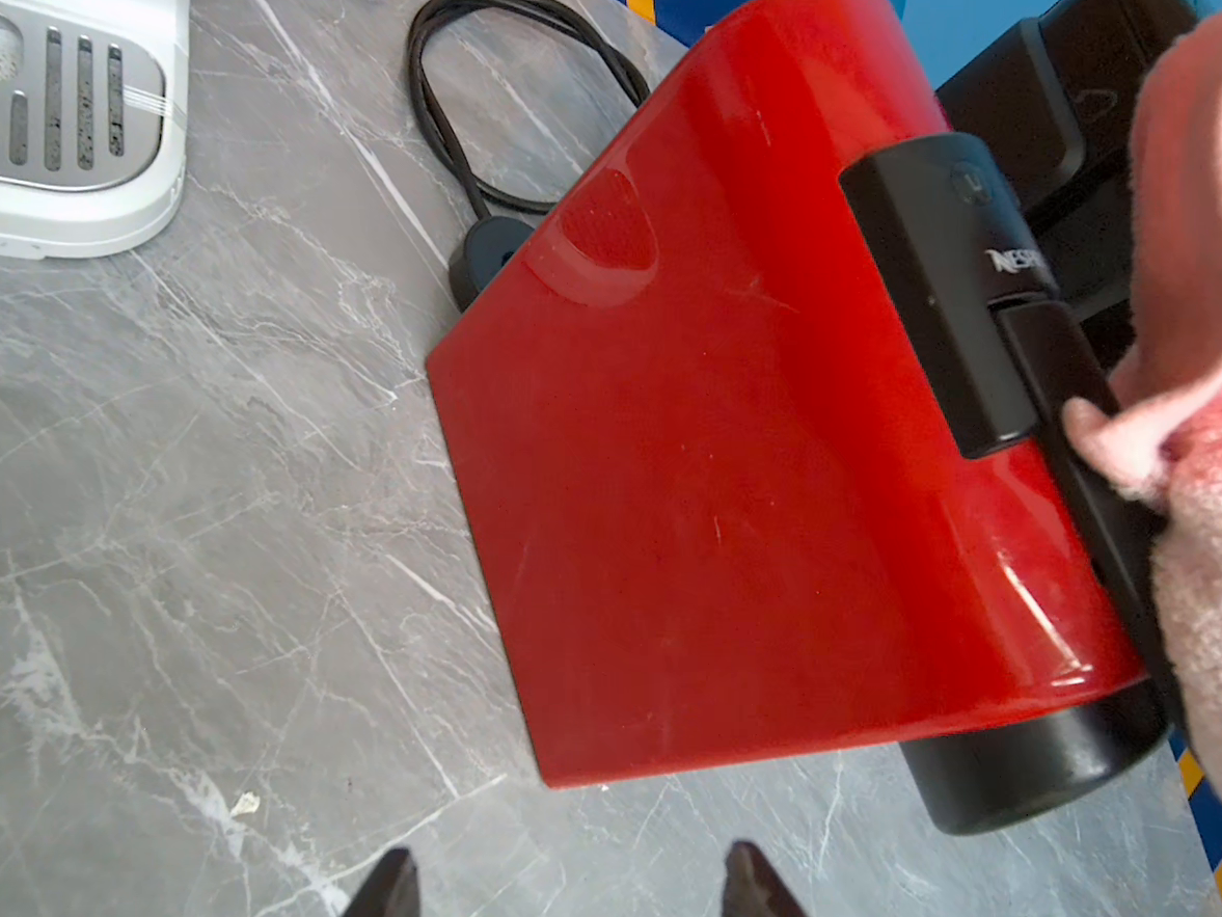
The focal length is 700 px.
The breadth of the red coffee machine located at x=802, y=538 is about 20.8cm.
The red coffee machine located at x=802, y=538 lies at roughly 17.9cm from the camera.
